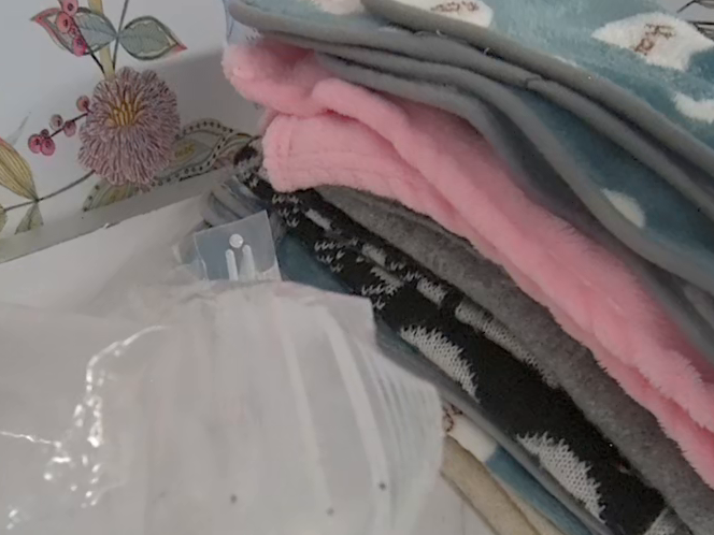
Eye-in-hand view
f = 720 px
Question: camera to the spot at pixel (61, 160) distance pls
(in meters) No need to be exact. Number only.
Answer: 0.52

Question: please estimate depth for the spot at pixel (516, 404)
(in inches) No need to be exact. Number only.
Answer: 14

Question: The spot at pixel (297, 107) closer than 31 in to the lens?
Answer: yes

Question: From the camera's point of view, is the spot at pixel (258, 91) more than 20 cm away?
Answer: yes

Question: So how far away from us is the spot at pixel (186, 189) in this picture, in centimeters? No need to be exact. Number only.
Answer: 59

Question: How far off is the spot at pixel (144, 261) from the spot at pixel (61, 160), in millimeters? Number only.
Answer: 99

